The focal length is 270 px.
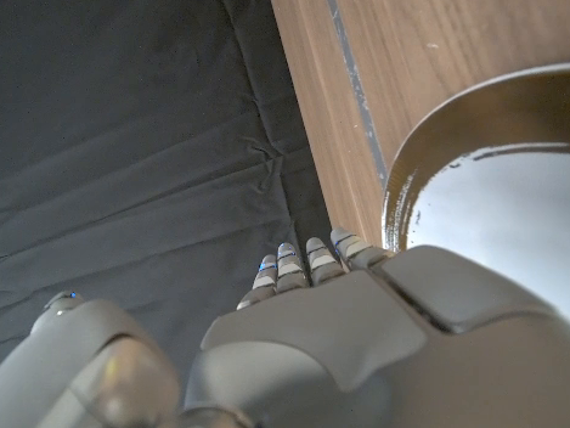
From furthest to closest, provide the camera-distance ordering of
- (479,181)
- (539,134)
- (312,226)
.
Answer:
(312,226), (479,181), (539,134)

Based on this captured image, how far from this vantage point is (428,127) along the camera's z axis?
0.516 ft

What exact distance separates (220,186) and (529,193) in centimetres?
47.9

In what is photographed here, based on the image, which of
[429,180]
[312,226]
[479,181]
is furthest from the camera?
[312,226]

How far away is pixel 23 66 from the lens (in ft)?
1.865

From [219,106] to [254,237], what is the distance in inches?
10.38

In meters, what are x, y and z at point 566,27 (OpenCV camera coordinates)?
(0.091, -0.056, 0.104)

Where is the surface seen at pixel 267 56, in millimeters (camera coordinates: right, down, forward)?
(-40, -298, 568)

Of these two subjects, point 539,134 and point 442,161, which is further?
point 442,161

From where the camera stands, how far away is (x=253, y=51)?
57.0 centimetres

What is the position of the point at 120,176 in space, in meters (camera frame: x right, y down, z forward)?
(-0.357, -0.074, 0.545)

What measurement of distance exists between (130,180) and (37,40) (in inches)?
15.77

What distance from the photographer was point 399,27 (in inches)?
7.35

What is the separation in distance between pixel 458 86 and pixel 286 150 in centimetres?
40.6

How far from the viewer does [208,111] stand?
0.558 m

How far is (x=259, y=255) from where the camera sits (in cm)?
52.7

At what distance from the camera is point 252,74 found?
0.565 meters

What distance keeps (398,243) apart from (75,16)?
0.807 metres

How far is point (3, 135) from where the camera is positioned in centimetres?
55.3

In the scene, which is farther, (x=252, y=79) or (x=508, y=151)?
(x=252, y=79)

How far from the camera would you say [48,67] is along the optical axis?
568 mm

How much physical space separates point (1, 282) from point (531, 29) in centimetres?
85.3
